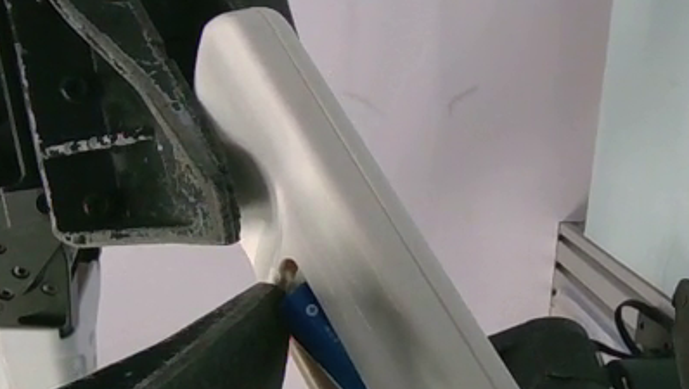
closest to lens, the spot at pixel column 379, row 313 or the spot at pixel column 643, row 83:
the spot at pixel column 379, row 313
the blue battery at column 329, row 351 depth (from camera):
13.4 centimetres
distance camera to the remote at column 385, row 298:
12.2 centimetres
